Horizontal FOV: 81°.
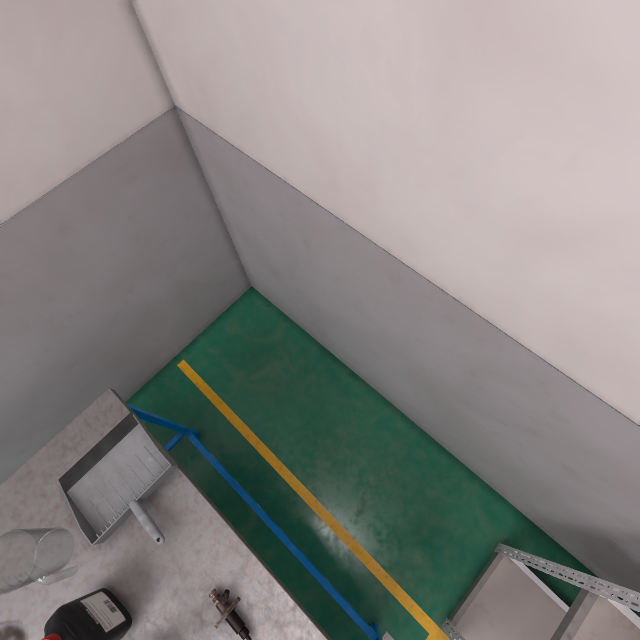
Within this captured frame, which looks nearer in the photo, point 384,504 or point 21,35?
point 21,35

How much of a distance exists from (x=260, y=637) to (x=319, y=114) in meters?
1.126

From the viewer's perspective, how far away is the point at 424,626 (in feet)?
4.805

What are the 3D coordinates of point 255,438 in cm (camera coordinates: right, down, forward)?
(-30.7, 56.5, 177.9)

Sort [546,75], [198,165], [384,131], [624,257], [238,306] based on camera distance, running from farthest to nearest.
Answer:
[238,306] > [198,165] > [384,131] > [624,257] > [546,75]

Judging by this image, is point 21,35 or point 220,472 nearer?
point 21,35

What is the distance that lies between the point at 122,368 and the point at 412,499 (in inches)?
56.08

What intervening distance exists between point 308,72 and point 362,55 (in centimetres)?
13.5

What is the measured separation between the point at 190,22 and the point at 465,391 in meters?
1.145

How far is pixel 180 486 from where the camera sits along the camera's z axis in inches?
38.75

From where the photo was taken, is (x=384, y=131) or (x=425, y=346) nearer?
(x=384, y=131)

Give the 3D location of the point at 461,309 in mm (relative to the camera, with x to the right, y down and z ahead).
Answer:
(313, -23, 827)

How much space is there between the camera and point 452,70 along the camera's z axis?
47.0 centimetres

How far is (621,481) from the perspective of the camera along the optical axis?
87.3 centimetres

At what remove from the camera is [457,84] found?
47.8 cm

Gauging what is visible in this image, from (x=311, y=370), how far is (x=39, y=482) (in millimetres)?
1161

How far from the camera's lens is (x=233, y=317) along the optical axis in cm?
204.3

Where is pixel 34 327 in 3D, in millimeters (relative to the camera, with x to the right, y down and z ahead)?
(-929, 24, 1215)

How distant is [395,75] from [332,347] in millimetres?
1398

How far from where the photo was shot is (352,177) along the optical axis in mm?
768

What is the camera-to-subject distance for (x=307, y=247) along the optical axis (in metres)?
1.176

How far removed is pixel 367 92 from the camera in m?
0.587

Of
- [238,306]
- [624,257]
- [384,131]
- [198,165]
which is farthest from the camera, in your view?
[238,306]
